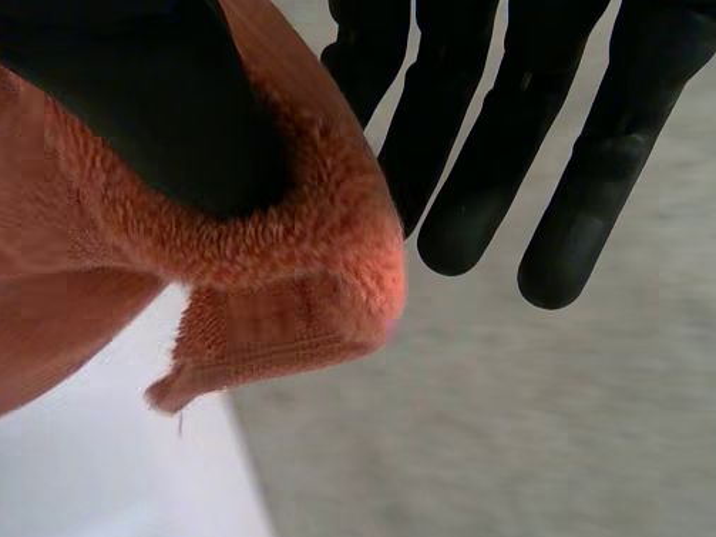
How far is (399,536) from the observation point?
652 millimetres

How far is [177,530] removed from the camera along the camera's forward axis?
53.8 cm

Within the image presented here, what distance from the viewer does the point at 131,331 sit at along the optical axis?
60.7 cm

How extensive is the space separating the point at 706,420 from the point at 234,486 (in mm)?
537

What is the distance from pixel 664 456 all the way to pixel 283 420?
44.4 centimetres

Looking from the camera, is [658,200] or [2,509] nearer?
[2,509]

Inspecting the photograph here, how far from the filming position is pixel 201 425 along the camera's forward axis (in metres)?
0.653

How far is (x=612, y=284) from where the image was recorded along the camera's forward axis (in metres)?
0.620

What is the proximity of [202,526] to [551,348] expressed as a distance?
0.425m

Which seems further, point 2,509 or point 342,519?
point 342,519

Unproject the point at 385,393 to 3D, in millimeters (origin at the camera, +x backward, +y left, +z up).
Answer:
(-678, -33, -153)

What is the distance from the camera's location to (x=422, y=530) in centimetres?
64.6

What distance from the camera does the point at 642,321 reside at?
1.989 ft

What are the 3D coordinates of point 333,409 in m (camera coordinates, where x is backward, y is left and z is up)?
(-0.694, 0.030, -0.176)

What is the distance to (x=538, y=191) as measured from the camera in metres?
0.655

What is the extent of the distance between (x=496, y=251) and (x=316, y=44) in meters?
0.365

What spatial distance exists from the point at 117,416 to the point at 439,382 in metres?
0.349

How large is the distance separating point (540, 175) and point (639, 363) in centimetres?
24.1

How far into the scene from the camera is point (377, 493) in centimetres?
66.5

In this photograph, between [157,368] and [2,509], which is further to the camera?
[157,368]

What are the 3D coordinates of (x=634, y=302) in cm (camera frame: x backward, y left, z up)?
(-61.1, -30.8, -3.8)
